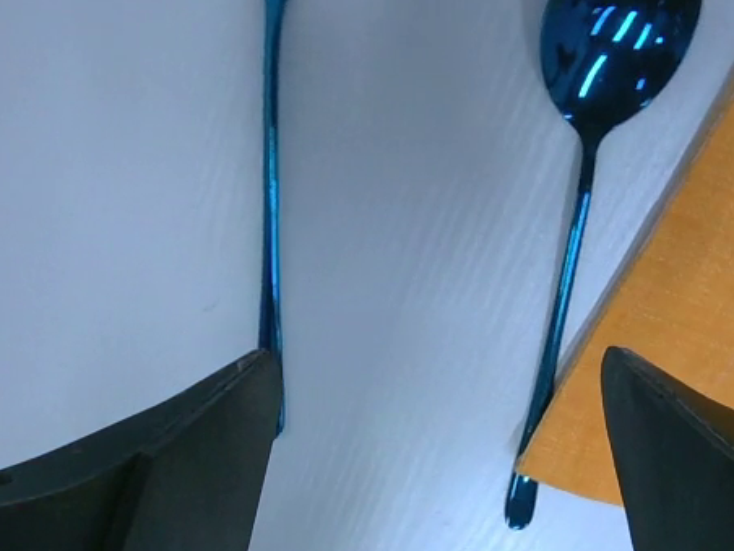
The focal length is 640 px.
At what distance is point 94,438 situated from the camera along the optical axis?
0.323 feet

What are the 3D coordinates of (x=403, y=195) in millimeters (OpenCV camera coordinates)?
(12, -25, 199)

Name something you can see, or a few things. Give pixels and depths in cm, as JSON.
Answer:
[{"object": "blue fork", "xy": [272, 138], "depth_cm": 19.8}, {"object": "blue spoon", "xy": [617, 5], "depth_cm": 14.7}]

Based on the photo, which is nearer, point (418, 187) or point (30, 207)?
point (418, 187)

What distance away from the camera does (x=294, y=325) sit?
225 mm

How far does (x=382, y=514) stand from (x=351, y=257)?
0.112m

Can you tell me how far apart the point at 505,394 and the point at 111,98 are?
161 mm

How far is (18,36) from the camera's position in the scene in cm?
20.0

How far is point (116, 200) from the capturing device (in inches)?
8.56

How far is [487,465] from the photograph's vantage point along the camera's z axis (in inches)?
9.33

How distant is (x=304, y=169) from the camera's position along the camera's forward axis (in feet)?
0.662

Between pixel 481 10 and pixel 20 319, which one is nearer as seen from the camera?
pixel 481 10

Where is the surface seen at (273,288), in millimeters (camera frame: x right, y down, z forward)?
(-31, 4, 220)

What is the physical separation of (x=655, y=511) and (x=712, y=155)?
0.116 m

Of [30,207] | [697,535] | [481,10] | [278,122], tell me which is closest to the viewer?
[697,535]

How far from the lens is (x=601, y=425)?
21.8 centimetres

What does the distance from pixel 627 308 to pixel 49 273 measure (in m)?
0.199

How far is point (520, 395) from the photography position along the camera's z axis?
222mm
